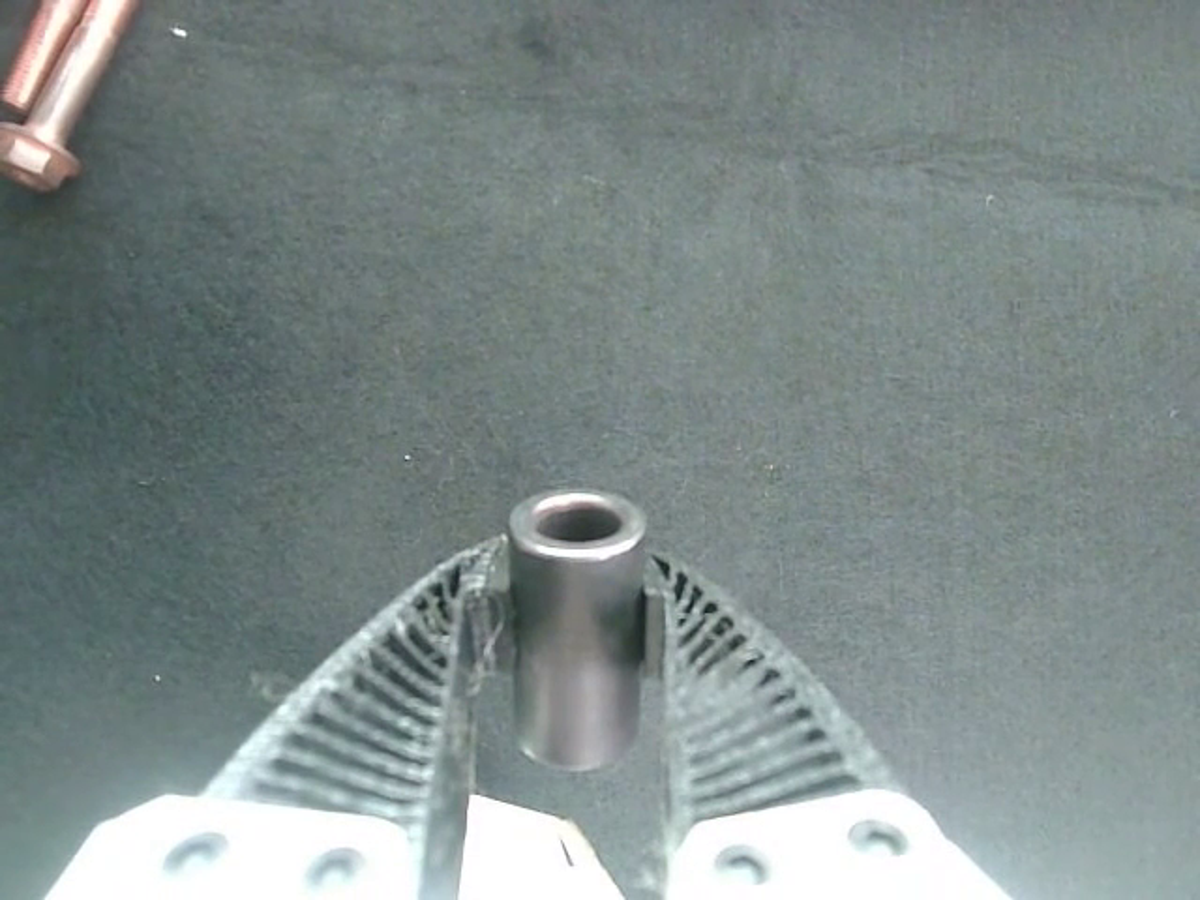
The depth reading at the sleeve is 12.2 cm.
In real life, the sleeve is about 4.3 cm long.
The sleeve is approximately 2.0 cm in width.
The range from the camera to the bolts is 23.3 cm.
